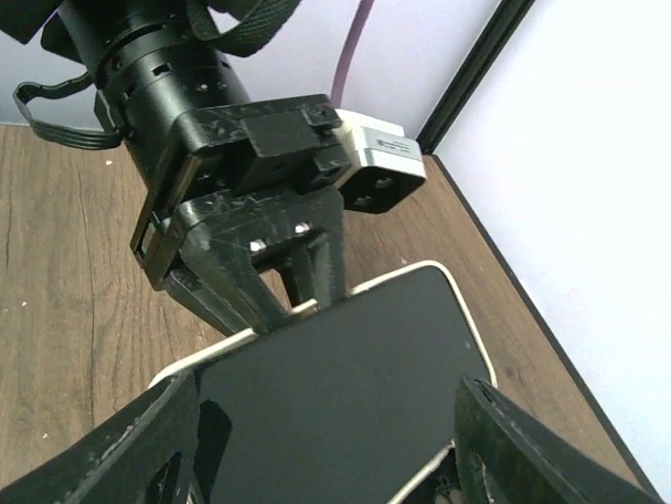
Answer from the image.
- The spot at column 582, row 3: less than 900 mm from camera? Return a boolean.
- true
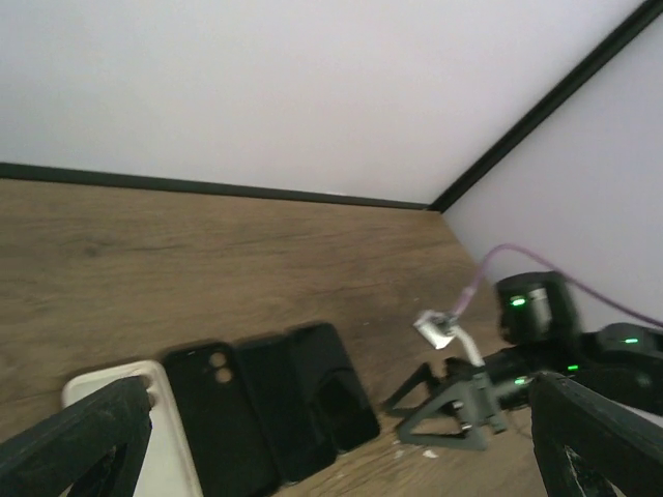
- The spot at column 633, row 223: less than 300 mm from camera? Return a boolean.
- false
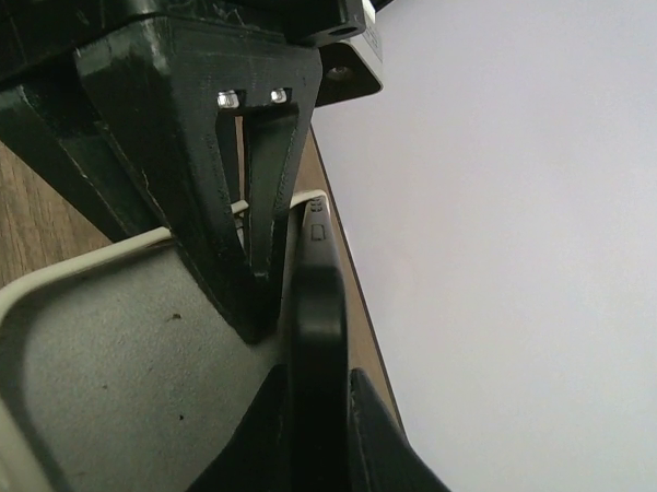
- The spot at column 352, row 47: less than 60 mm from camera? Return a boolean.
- false
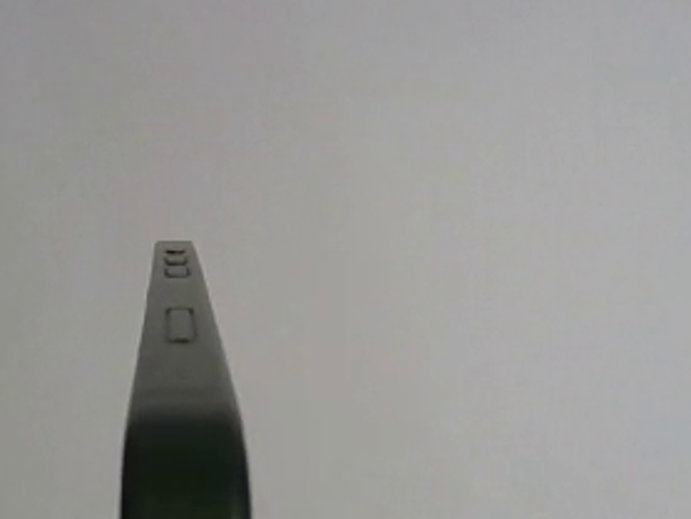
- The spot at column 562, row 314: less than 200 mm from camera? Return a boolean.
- false
